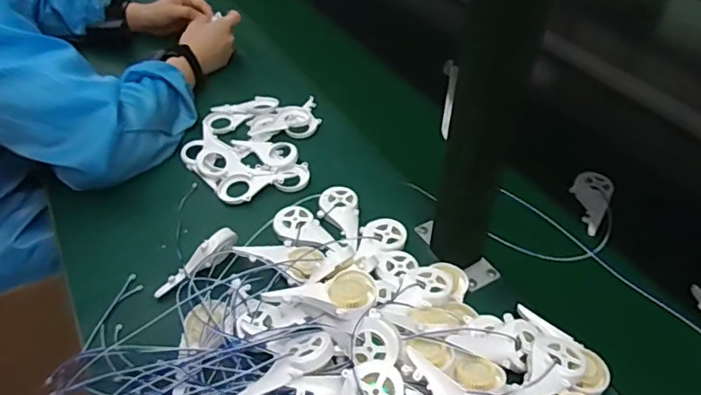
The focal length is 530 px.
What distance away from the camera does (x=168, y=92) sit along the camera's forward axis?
0.711 metres

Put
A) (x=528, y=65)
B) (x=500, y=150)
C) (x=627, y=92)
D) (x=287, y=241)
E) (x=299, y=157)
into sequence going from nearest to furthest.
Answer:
(x=528, y=65)
(x=500, y=150)
(x=287, y=241)
(x=299, y=157)
(x=627, y=92)

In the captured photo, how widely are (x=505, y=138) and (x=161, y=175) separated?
16.88 inches

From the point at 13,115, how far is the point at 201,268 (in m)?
0.265

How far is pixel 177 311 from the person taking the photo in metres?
0.478

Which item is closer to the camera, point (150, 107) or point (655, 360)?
point (150, 107)

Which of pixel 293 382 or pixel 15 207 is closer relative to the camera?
pixel 293 382

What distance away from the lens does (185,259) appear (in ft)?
1.780

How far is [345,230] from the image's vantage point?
0.583 metres

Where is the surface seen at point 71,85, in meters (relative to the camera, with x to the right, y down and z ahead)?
(-0.299, -0.120, 0.567)

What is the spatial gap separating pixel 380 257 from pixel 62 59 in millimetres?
412

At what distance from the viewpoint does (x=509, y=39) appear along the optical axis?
0.390 meters

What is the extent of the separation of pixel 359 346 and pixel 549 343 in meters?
0.165

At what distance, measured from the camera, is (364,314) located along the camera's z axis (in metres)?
0.431

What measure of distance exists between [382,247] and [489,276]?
114mm

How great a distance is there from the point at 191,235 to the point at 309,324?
202 millimetres

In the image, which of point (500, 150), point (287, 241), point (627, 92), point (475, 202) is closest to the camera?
point (500, 150)

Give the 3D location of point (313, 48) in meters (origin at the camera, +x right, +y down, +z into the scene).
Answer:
(-0.066, -0.264, 0.941)

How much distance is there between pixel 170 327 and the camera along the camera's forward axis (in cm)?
47.5

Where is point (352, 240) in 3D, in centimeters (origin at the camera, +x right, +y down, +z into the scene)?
(0.2, 4.6, 56.7)

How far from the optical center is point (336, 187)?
2.024ft

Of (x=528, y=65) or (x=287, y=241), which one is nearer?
(x=528, y=65)

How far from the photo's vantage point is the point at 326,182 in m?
0.643
